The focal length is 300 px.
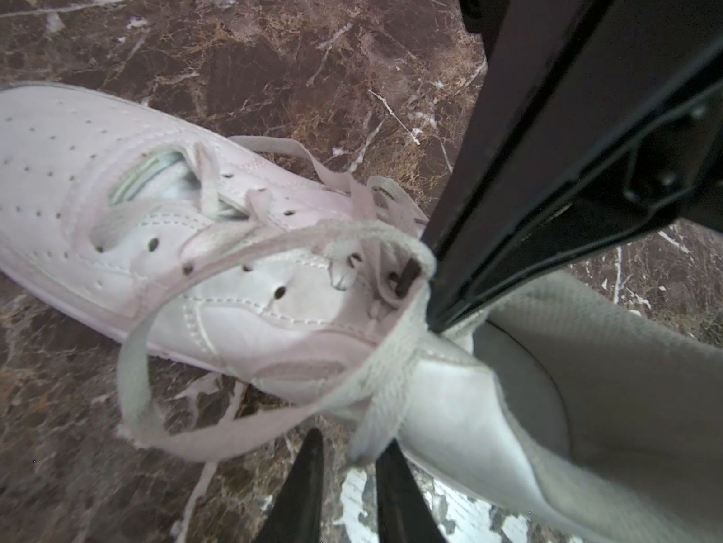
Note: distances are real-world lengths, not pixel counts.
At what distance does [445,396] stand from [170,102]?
208 millimetres

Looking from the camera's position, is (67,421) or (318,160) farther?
(318,160)

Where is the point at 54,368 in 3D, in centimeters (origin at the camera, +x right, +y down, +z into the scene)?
(-12.8, 3.8, 12.1)

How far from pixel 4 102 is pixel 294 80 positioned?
154 millimetres

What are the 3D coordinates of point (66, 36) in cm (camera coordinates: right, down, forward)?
(-17.0, -12.6, 16.6)

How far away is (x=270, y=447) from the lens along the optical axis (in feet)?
0.457

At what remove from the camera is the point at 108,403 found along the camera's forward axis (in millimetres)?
123

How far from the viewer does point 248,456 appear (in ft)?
0.443

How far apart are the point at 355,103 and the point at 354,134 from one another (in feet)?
0.090

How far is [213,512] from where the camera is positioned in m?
0.125

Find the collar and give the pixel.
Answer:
[629,376]

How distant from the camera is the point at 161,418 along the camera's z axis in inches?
5.03

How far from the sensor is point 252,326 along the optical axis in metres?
0.079

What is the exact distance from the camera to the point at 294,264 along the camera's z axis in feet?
0.267

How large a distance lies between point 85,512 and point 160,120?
14.2 centimetres

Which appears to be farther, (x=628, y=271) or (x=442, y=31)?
(x=442, y=31)

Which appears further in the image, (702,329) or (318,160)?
(702,329)

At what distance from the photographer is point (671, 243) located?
1.002 ft
